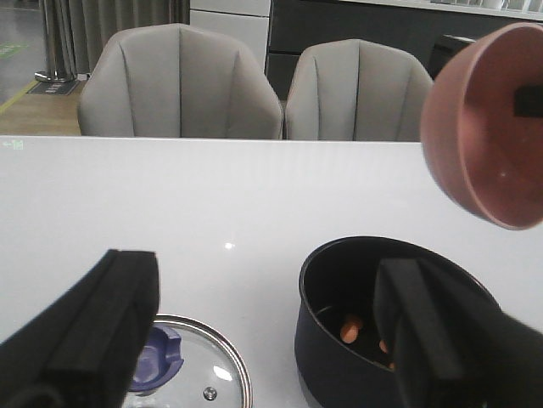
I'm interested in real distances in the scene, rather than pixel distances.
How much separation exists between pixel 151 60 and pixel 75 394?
42.14 inches

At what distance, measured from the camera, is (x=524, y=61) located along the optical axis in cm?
29.8

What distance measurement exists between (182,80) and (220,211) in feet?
1.960

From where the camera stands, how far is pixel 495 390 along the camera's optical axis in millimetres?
69

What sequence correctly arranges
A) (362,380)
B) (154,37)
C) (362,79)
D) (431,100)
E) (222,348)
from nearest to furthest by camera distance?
(431,100) → (362,380) → (222,348) → (154,37) → (362,79)

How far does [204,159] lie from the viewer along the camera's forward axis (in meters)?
0.764

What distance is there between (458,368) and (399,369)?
0.76 inches

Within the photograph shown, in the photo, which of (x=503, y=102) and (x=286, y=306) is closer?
(x=503, y=102)

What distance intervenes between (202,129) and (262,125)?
0.172 m

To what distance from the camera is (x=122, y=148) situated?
0.771m

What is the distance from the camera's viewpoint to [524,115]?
0.311 meters

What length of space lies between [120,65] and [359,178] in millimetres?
638

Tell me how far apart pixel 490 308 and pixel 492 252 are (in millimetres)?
579

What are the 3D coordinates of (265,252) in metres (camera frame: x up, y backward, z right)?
(-0.085, -0.532, -0.009)

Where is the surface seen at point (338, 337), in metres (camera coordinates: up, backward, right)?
(-0.149, -0.410, 0.065)

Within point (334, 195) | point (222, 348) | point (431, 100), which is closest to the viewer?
point (431, 100)

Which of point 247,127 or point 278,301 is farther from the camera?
point 247,127

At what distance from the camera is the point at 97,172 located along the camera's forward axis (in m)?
0.677

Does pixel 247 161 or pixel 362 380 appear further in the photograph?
pixel 247 161

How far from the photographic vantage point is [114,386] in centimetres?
7.8

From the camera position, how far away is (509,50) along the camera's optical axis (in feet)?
0.958

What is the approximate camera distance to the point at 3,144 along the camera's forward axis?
2.407 feet

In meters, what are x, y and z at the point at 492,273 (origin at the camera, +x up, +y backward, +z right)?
(-0.114, -0.542, 0.285)
